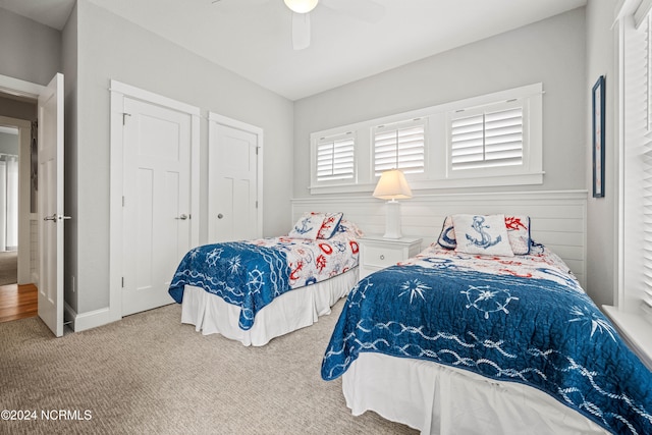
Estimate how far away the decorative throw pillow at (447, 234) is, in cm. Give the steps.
Endpoints: (447, 216), (446, 249)
Real size ≈ 29.0 cm
Apparent size = √((447 - 446)² + (249 - 216)²) = 33 px
Focal length ≈ 290 px
Depth = focal length · real size / apparent size = 290 · 29.0 / 33 = 254.8 cm
